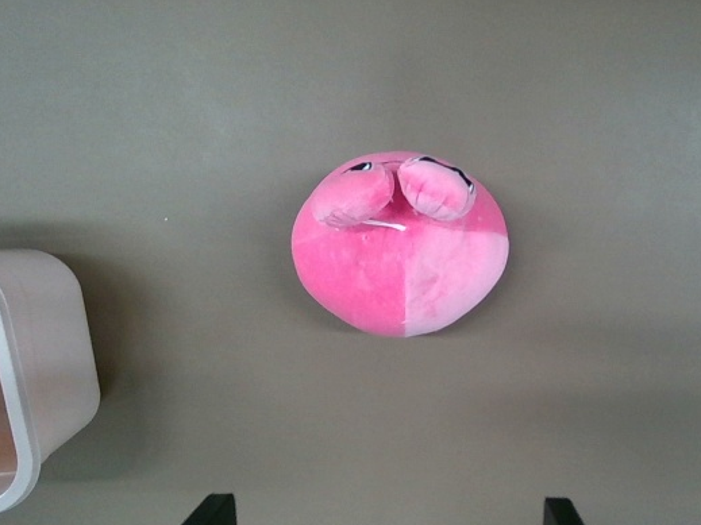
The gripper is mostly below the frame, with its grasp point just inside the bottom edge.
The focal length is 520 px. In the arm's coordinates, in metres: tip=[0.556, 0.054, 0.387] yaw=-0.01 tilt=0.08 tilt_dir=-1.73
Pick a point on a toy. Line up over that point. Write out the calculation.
Toy: at (401, 238)
Going straight down, the gripper lands at: (417, 329)
Offset right in the image ≈ -0.009 m
Offset up in the image ≈ 0.076 m
Image right, in the arm's axes = (cos(yaw), sin(yaw)) = (cos(-0.01), sin(-0.01)) = (1.000, -0.010)
Image up, in the arm's axes = (-sin(yaw), cos(yaw)) = (0.010, 1.000)
Move = offset right × image right + offset up × image up = -0.009 × (1.000, -0.010) + 0.076 × (0.010, 1.000) = (-0.008, 0.076) m
New position = tip + move = (0.556, 0.054) + (-0.008, 0.076) = (0.548, 0.130) m
Length of the move = √((-0.008)² + 0.076²) = 0.076 m
Lined up before moving (within 0.02 m)? 0.076 ≥ 0.02, so no
